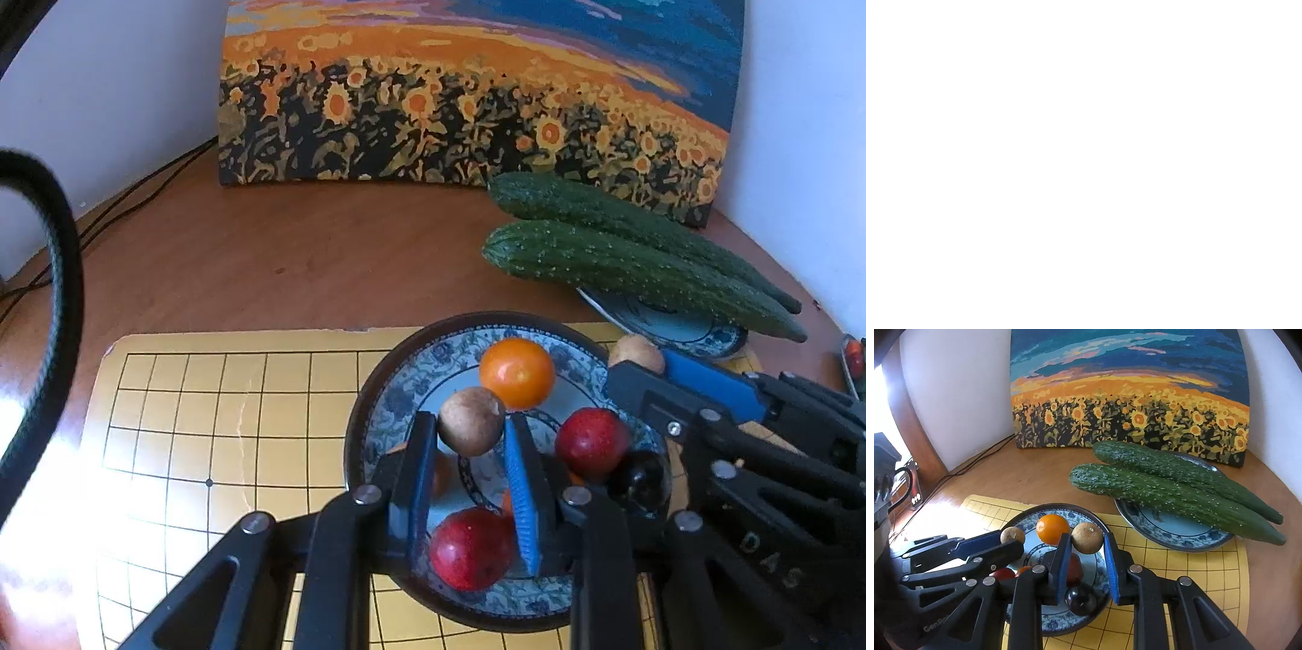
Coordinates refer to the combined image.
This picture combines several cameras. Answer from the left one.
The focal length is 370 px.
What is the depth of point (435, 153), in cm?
26.8
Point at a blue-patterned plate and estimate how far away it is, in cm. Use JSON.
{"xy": [377, 400], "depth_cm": 15.1}
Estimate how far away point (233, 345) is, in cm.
16.4
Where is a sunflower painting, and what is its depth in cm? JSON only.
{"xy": [476, 69], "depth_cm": 23.4}
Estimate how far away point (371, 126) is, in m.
0.247
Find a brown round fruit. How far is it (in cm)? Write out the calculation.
Pixel: (471, 421)
Opposite edges: (457, 391), (487, 452)
Apparent size = sqrt((487 - 457)**2 + (452 - 391)**2) = 68 px
Real size ~ 2.3 cm
Depth = focal length * real size / apparent size = 370 * 2.3 / 68 = 12.5 cm
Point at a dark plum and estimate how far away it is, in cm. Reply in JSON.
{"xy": [640, 475], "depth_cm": 13.3}
